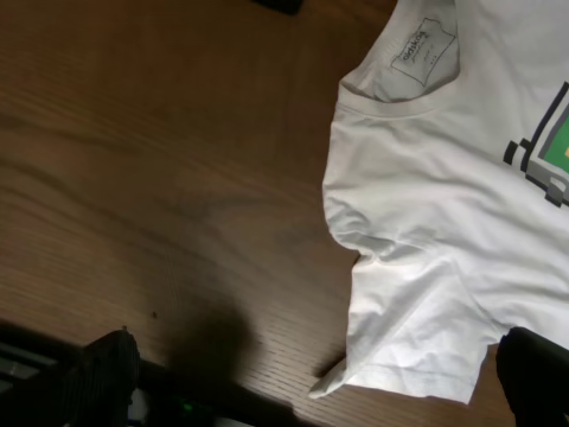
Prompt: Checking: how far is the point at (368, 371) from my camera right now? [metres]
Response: 0.363m

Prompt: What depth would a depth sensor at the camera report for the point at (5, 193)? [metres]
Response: 0.392m

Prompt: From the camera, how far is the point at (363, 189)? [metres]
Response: 0.352m

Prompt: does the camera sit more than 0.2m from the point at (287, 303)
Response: yes

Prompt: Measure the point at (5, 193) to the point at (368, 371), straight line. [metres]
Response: 0.388m

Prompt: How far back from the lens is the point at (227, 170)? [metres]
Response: 0.373m

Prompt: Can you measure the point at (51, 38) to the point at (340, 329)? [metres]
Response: 0.390m

